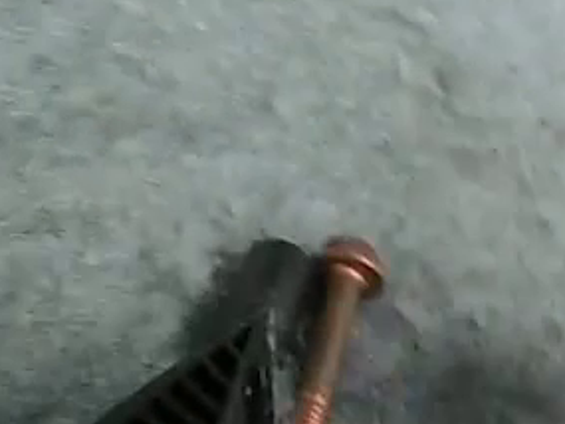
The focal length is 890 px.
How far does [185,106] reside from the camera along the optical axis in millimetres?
260

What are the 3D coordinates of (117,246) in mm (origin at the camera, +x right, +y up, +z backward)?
(-41, -9, -223)

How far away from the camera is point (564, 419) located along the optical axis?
218 millimetres

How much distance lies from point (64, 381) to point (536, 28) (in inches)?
8.57

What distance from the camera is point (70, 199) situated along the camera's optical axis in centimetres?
22.9

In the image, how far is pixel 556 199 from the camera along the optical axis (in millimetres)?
268

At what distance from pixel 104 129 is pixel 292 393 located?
9.2 cm

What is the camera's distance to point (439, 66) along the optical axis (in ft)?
0.979

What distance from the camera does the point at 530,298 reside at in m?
0.241

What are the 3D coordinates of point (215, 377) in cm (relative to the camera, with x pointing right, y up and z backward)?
(-0.9, -2.2, -11.7)

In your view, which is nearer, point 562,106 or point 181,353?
point 181,353

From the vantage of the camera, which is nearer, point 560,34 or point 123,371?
point 123,371

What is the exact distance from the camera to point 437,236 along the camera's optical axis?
0.813 feet

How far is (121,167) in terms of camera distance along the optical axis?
24.0 cm

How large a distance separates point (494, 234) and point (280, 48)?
0.299ft

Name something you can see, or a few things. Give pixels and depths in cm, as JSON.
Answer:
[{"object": "bolt", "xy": [318, 383], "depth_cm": 20.2}]

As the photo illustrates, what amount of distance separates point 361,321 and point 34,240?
0.083 meters
